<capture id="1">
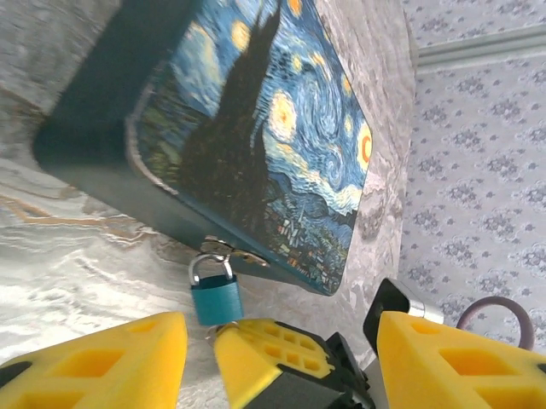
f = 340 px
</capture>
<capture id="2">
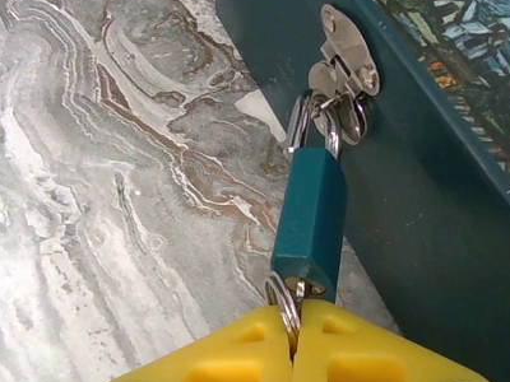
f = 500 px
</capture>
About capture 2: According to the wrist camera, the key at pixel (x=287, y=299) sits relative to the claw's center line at 1.2 centimetres up.
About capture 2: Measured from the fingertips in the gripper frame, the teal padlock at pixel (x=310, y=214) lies 0.3 centimetres right, 2.3 centimetres up and 0.5 centimetres forward.
